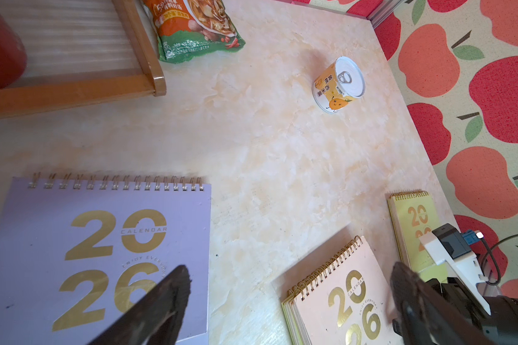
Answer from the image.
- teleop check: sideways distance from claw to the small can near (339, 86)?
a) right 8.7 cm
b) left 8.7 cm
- a) right 8.7 cm
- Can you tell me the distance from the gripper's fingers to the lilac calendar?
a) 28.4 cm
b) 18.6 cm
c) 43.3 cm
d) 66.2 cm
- b) 18.6 cm
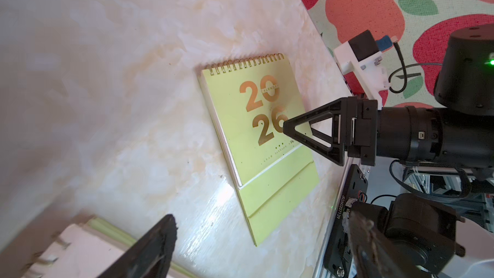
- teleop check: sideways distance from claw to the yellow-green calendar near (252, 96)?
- Left 0.9 cm.
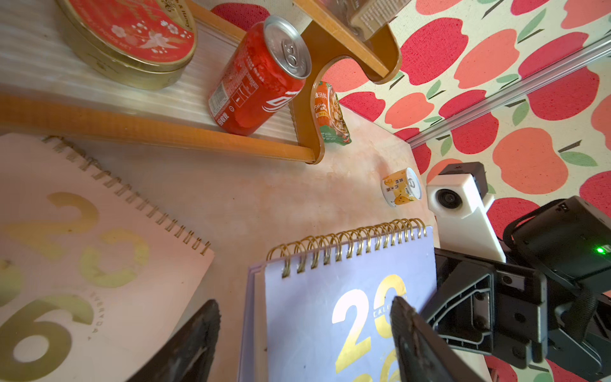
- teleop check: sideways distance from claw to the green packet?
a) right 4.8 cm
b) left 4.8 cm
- a) right 4.8 cm
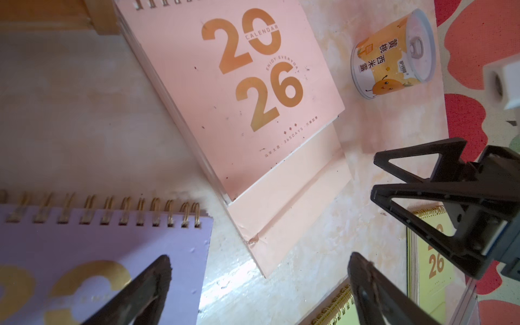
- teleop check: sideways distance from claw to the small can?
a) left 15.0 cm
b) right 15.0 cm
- b) right 15.0 cm
